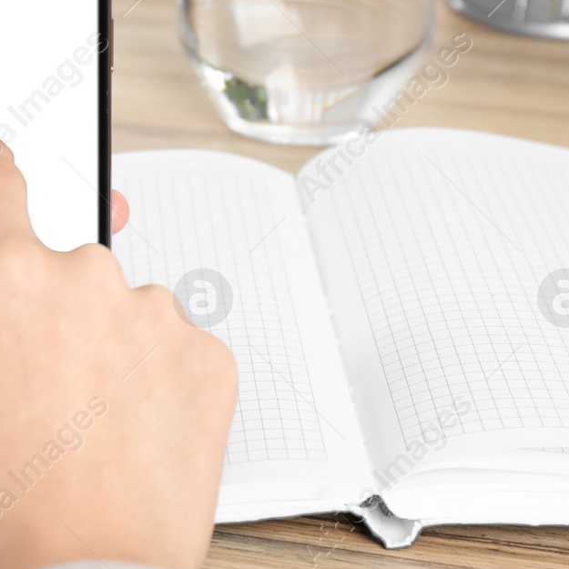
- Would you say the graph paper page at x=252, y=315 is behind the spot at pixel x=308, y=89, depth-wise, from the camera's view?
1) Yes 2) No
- 2) No
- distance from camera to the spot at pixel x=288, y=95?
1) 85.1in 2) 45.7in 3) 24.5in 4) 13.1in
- 3) 24.5in
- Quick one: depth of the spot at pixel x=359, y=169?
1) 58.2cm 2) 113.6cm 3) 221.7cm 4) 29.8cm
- 1) 58.2cm
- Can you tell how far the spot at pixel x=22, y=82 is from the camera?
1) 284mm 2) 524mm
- 2) 524mm
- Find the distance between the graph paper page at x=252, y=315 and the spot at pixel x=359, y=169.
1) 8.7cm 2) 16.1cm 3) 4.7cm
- 1) 8.7cm
